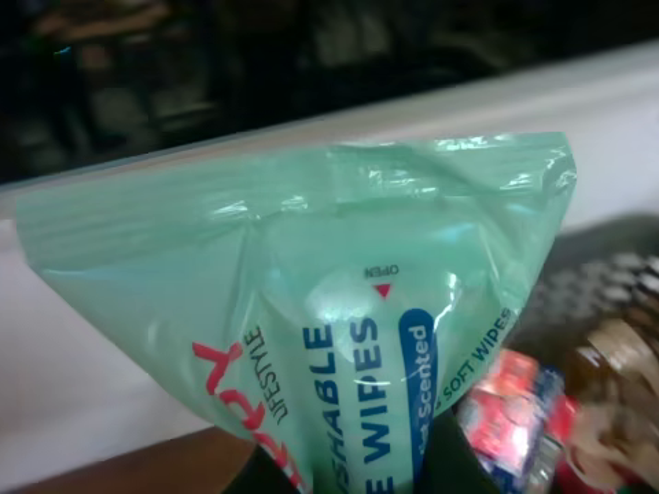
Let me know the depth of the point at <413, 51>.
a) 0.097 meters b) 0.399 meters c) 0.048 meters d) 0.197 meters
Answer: b
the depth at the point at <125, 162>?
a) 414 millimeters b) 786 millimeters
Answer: a
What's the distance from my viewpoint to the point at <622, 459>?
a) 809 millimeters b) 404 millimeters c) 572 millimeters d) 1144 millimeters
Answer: b
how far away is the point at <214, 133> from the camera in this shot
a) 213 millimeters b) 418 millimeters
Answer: b
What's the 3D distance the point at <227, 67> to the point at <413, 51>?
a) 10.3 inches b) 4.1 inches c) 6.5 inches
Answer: c
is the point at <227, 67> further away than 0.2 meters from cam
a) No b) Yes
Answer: b
